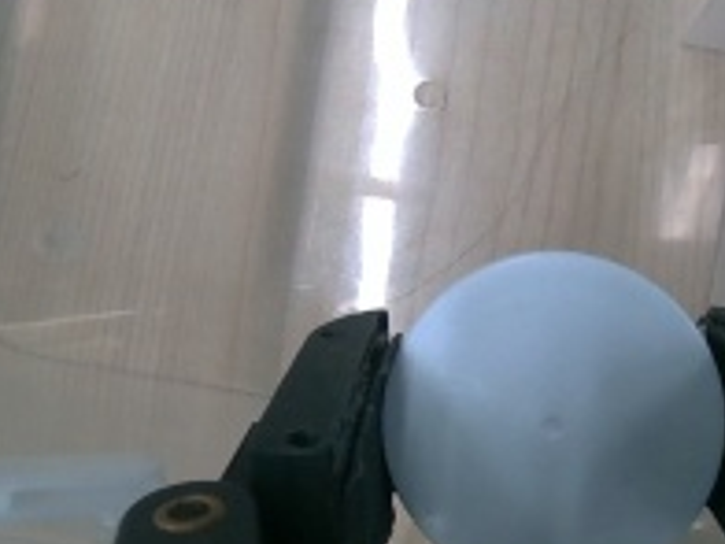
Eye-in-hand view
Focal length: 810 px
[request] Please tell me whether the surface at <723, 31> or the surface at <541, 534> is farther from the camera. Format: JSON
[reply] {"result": "surface at <723, 31>"}
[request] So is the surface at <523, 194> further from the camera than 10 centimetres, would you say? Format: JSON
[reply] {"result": true}
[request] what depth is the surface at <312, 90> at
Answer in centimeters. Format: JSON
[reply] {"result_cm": 18.3}
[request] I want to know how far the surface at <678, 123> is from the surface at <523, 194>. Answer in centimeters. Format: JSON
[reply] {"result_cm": 3.7}
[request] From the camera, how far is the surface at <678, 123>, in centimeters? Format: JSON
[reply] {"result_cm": 16.9}
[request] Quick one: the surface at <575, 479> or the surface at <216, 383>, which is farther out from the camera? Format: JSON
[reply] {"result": "surface at <216, 383>"}
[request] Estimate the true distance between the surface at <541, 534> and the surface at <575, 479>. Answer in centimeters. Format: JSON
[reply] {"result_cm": 0.6}
